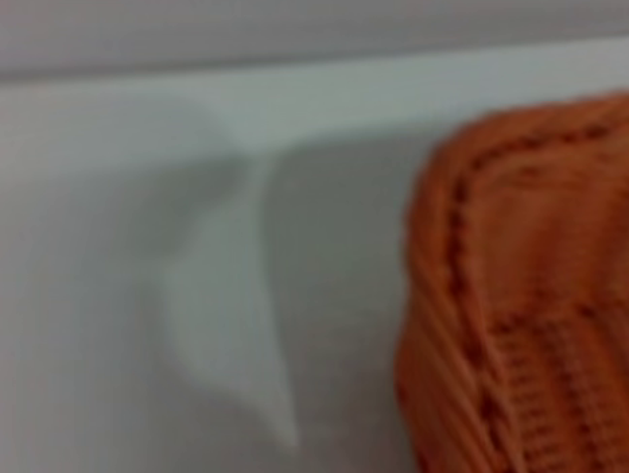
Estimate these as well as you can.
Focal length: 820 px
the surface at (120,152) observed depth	10.9 inches.
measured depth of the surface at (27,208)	10.4 inches.
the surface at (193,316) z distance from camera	10.4 inches.
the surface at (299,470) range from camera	10.2 inches.
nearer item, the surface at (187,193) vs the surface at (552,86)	The surface at (187,193).
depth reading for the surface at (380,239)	11.3 inches.
